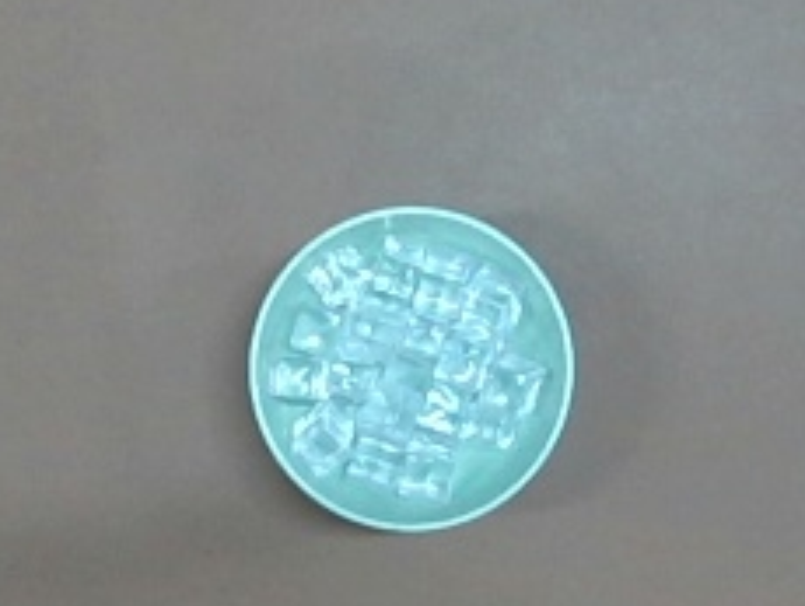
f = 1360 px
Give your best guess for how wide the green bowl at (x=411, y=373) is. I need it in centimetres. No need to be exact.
Around 14 cm across.
